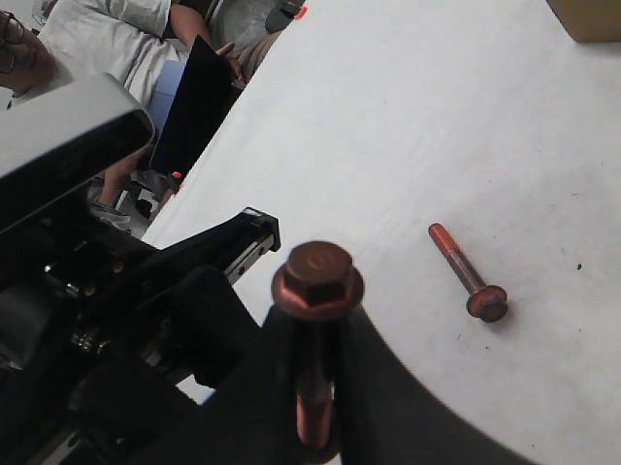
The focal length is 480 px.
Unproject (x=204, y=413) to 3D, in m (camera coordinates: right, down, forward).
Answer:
(-0.017, 0.031, 0.073)

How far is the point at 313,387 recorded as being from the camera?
117 mm

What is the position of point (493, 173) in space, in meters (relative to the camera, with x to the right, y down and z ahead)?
(0.104, -0.022, 0.281)

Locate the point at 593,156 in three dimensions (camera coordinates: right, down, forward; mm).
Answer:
(140, -28, 242)

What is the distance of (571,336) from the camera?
0.684 ft

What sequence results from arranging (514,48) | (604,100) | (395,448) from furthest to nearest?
(514,48) → (604,100) → (395,448)

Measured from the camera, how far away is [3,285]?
15.4 centimetres

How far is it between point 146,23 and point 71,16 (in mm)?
159

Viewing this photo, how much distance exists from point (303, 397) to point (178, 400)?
0.036 metres

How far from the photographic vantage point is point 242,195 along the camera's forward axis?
0.506 m

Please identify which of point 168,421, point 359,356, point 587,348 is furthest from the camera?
point 587,348

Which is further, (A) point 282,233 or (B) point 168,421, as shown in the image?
(A) point 282,233

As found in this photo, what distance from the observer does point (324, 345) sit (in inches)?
4.18

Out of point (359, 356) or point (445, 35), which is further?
point (445, 35)

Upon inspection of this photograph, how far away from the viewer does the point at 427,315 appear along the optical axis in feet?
0.874

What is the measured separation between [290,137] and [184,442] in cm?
43.9

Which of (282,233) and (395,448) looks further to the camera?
(282,233)

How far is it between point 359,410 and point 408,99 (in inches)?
12.69

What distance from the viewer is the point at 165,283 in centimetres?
15.2

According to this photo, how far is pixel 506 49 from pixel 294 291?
0.948 feet

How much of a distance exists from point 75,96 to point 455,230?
209 mm

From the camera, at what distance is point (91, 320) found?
13.8 centimetres

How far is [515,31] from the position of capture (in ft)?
1.071
